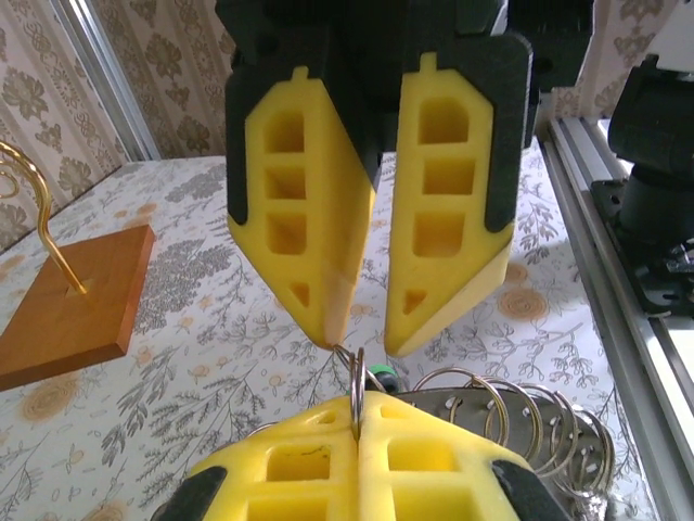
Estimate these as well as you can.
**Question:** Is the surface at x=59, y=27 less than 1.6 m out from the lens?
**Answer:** yes

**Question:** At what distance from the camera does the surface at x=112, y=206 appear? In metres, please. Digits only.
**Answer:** 0.634

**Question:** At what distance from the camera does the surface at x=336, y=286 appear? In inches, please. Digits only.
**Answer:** 4.2

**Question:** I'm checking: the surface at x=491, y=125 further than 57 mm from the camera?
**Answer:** yes

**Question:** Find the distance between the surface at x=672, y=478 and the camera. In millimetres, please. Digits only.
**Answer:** 232

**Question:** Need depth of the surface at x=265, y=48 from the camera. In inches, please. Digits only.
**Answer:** 4.3

